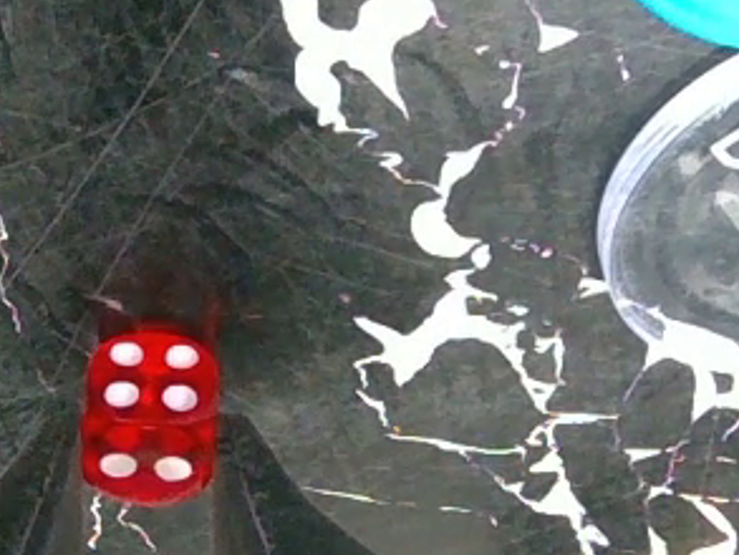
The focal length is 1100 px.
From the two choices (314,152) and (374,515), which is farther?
(374,515)

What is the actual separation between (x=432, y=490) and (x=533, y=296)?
0.04 meters

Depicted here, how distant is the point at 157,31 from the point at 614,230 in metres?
0.06

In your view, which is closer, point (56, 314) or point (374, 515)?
point (56, 314)

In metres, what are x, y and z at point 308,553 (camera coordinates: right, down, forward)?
(-0.005, 0.024, 0.095)

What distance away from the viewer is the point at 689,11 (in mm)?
120

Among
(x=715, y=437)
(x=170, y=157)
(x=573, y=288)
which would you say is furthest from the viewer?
(x=715, y=437)

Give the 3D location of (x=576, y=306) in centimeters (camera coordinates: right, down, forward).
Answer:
(2.6, 0.4, 15.3)

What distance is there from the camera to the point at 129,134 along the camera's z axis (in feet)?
0.42

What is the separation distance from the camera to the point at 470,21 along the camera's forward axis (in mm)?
123

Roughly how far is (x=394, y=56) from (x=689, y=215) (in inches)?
1.68

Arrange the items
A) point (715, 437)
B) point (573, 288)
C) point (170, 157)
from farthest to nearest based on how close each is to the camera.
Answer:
point (715, 437)
point (573, 288)
point (170, 157)

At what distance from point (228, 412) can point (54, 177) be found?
47mm

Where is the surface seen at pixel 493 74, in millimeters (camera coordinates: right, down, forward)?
(13, -23, 128)

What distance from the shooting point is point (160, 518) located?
17.6 centimetres

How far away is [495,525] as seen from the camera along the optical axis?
0.605 ft

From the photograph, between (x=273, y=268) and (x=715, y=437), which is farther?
(x=715, y=437)

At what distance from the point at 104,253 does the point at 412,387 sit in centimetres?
4.9

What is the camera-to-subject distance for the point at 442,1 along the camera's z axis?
4.76 inches

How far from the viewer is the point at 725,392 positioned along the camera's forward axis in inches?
6.59

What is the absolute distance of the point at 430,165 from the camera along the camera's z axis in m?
0.14

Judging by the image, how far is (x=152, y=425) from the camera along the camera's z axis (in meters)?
0.14
